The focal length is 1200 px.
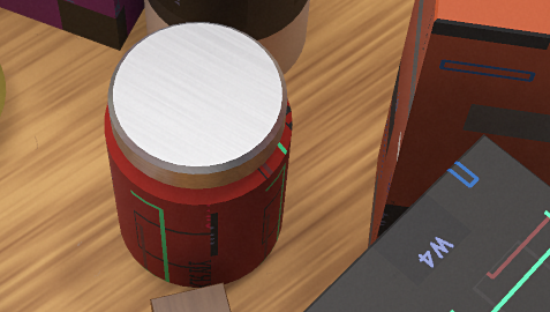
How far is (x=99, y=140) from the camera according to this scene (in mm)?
537

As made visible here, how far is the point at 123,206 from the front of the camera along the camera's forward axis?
1.528 feet

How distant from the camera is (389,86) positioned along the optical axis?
0.557 m

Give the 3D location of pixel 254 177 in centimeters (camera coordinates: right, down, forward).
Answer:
(-0.8, 0.8, 43.5)

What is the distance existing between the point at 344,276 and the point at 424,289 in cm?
2.2

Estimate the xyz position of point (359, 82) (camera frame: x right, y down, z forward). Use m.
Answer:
(0.039, -0.034, 0.558)

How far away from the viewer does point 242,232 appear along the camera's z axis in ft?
1.518

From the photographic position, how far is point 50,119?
1.775 ft

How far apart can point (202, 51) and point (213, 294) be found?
98 mm

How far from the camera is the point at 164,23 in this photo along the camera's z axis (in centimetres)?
52.3

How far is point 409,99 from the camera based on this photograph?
389 mm

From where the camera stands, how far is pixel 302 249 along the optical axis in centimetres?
51.5
